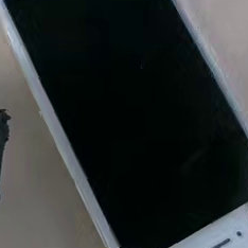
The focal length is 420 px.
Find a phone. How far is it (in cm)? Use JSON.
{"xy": [135, 101], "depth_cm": 12.0}
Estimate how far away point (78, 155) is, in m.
0.115
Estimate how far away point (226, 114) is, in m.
0.121
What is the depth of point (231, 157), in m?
0.118
